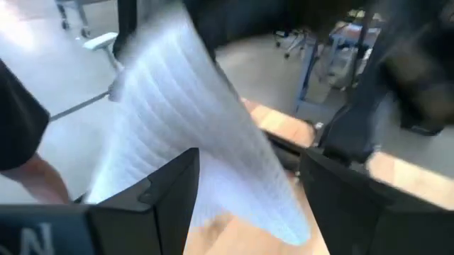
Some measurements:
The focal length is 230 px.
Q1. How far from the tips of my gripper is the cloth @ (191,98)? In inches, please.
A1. 1.6 inches

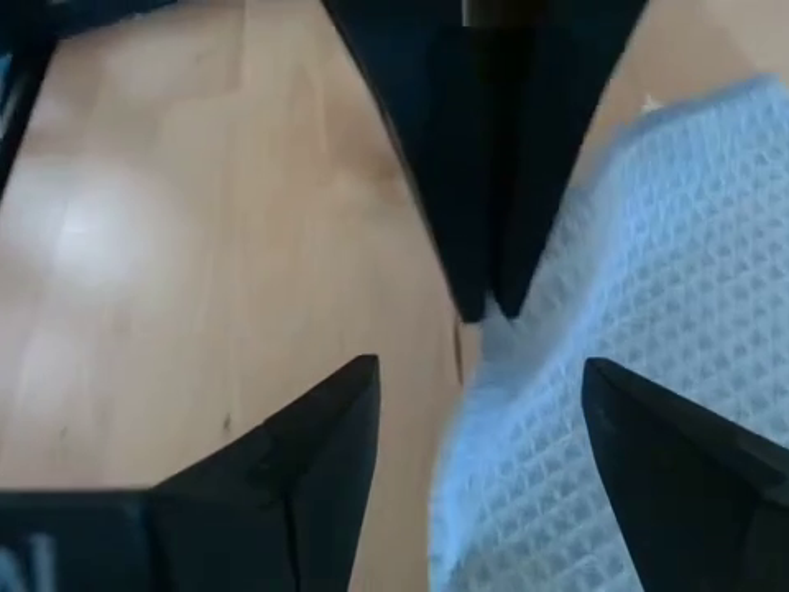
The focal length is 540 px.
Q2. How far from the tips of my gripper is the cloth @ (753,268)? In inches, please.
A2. 5.0 inches

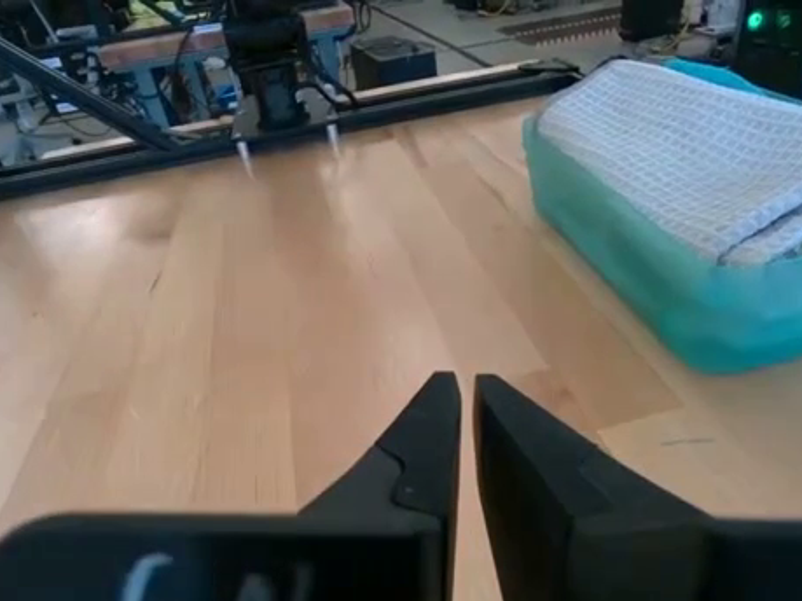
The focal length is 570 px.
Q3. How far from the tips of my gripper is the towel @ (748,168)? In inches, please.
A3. 10.5 inches

